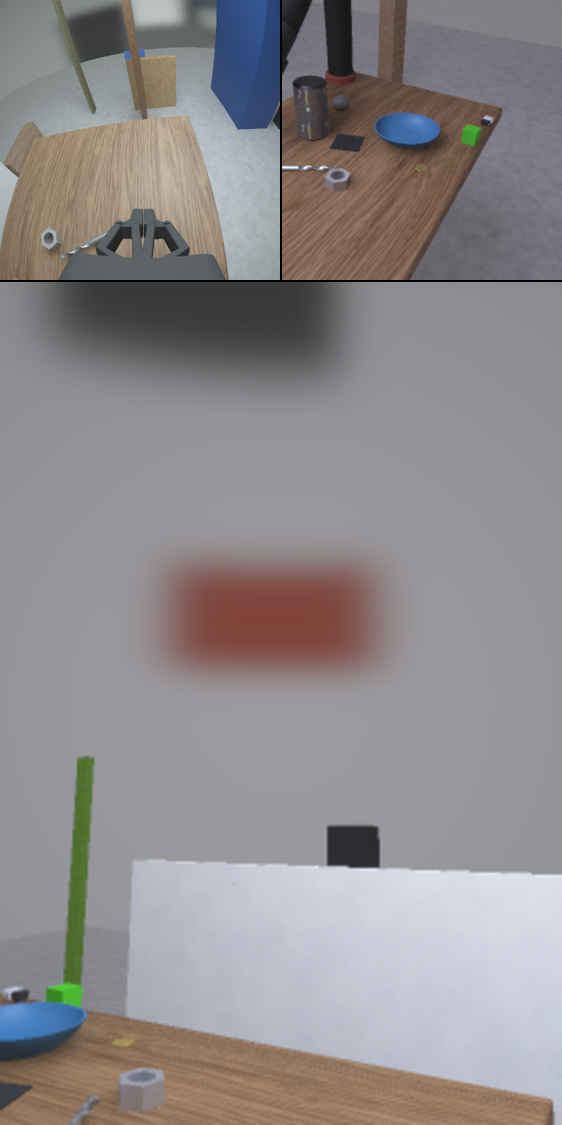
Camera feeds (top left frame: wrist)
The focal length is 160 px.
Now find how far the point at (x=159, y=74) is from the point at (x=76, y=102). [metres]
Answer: 1.358 m
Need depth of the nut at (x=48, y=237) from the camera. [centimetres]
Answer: 23.2 cm
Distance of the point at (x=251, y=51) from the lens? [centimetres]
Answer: 91.7 cm
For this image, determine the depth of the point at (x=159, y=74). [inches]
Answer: 58.2 in
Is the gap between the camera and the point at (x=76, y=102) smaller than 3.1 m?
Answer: yes
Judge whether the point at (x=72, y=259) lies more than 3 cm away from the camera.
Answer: yes
